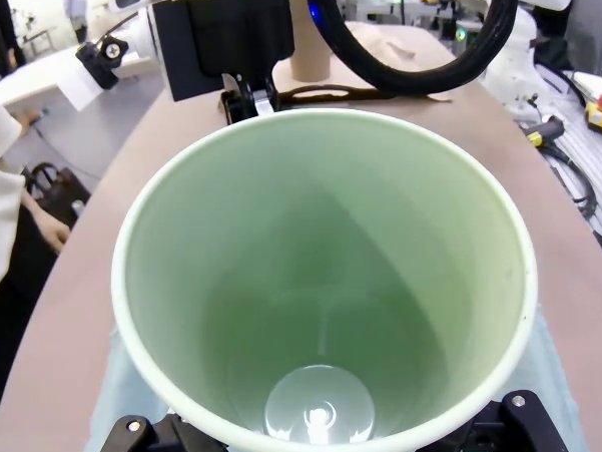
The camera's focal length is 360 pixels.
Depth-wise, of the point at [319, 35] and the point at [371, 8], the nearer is the point at [319, 35].
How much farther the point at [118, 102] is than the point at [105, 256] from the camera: 2.43m.
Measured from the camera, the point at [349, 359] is 0.17m away.
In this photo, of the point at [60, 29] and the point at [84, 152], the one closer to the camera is the point at [84, 152].
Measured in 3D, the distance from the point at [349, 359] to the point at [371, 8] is 2.26m.
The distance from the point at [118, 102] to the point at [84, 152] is 0.83m.
